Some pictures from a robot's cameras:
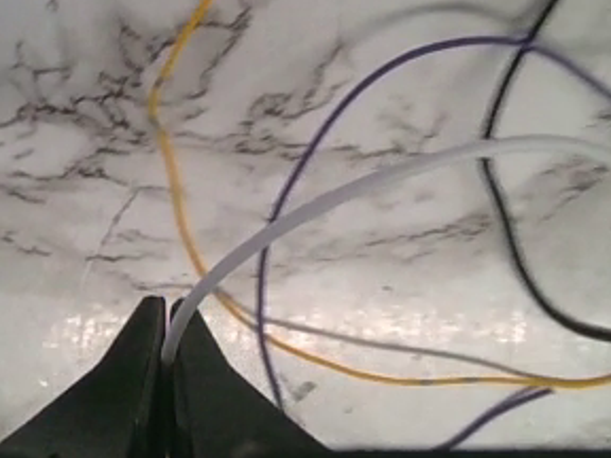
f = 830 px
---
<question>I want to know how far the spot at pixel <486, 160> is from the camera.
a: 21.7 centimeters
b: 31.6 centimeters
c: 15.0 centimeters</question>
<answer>a</answer>
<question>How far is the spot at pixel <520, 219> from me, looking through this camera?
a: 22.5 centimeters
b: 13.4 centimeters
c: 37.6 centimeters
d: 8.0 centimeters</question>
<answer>a</answer>
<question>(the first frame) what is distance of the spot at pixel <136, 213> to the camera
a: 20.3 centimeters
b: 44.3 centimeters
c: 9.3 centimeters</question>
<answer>a</answer>
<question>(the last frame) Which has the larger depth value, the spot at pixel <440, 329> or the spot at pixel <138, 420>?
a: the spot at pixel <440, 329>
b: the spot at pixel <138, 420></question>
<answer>a</answer>
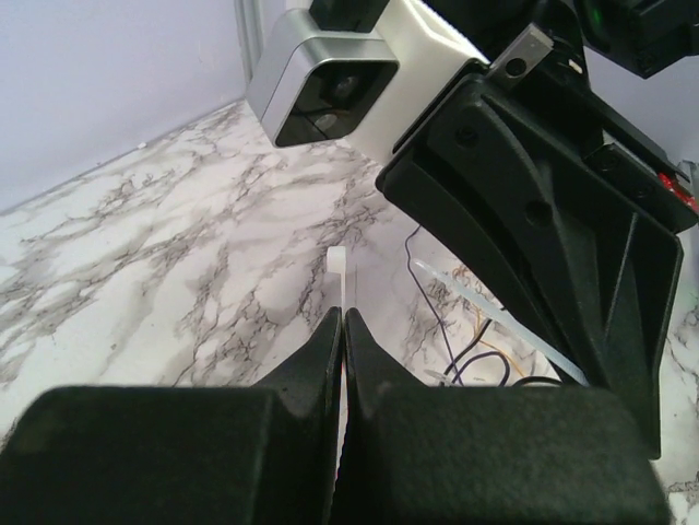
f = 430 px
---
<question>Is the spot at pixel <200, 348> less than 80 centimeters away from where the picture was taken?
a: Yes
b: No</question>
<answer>a</answer>
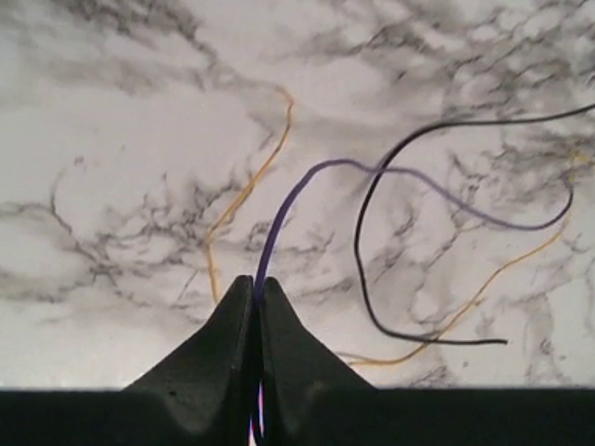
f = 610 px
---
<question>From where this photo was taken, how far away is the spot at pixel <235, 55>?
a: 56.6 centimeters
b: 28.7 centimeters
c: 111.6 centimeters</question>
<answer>b</answer>
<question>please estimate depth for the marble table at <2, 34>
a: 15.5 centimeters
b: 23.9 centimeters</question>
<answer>b</answer>
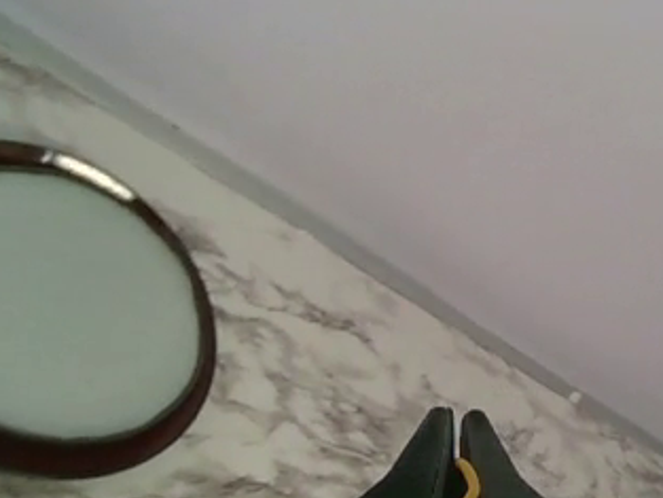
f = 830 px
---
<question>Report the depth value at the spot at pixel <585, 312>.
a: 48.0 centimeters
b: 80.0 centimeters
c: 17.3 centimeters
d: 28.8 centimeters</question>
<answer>b</answer>
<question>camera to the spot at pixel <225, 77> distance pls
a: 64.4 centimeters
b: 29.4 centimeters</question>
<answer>a</answer>
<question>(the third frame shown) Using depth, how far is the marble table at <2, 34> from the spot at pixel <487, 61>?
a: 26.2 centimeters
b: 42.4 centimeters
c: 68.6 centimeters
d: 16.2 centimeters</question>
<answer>a</answer>
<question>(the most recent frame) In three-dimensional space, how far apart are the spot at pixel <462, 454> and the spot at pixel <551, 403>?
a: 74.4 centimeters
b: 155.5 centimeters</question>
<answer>a</answer>
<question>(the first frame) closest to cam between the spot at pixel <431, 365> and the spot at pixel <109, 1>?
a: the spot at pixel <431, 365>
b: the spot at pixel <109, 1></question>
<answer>b</answer>
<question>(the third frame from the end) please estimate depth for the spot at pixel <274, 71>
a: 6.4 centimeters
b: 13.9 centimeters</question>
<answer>b</answer>
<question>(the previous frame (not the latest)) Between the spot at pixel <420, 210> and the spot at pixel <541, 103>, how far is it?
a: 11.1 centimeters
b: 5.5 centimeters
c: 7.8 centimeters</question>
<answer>a</answer>
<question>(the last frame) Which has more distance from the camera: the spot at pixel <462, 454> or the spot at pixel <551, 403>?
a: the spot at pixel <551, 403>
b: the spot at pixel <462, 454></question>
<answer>a</answer>
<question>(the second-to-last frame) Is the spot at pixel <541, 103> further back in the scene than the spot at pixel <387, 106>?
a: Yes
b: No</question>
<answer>a</answer>
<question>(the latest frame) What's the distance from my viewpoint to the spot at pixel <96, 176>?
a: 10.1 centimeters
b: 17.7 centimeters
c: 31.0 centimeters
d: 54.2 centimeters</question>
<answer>d</answer>
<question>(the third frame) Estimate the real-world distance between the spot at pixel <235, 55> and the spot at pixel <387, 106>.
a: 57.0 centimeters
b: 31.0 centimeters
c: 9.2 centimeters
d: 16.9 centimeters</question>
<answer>c</answer>
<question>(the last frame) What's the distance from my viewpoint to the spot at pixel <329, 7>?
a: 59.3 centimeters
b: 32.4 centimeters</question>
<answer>a</answer>
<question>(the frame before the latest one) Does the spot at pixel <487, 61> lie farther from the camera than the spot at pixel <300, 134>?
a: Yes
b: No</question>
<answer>a</answer>
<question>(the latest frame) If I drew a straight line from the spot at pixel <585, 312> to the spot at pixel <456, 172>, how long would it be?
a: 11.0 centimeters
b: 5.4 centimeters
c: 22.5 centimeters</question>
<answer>c</answer>
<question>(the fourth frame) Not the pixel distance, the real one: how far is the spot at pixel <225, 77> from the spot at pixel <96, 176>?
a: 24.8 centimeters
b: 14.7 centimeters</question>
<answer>b</answer>
